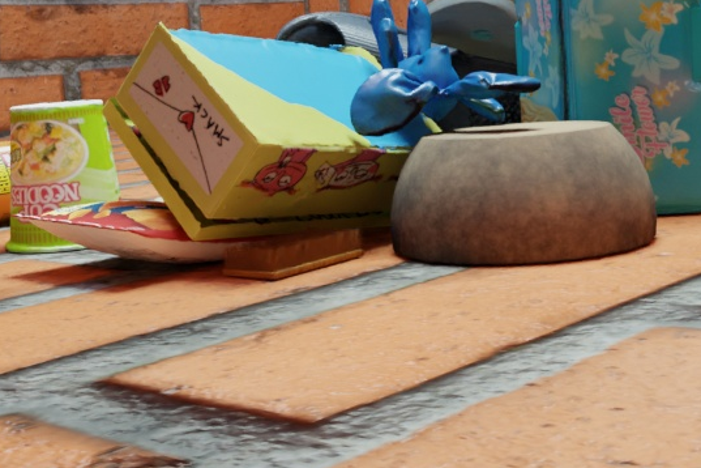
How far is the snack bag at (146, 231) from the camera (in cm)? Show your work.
Opposite edges: (32, 224), (243, 238)
True size across the line of sight ≈ 13.8 cm
Size in the image = √((243 − 32)² + (238 − 224)²) = 211 px
Focal length ≈ 1200 px
Distance from the camera = focal length × true size ÷ size in the image = 1200 × 13.8 ÷ 211 = 78.5 cm
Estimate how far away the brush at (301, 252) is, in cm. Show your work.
Opposite edges: (223, 263), (364, 248)
True size across the line of sight ≈ 8.8 cm
Size in the image = √((364 − 223)² + (263 − 248)²) = 142 px
Distance from the camera = focal length × true size ÷ size in the image = 1200 × 8.8 ÷ 142 = 74.4 cm
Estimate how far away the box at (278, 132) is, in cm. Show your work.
Opposite edges: (122, 140), (415, 142)
True size across the line of sight ≈ 19.6 cm
Size in the image = √((415 − 122)² + (142 − 140)²) = 293 px
Distance from the camera = focal length × true size ÷ size in the image = 1200 × 19.6 ÷ 293 = 80.3 cm
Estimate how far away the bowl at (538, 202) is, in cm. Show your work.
Opposite edges: (391, 204), (654, 194)
True size across the line of sight ≈ 16.3 cm
Size in the image = √((654 − 391)² + (204 − 194)²) = 263 px
Distance from the camera = focal length × true size ÷ size in the image = 1200 × 16.3 ÷ 263 = 74.4 cm
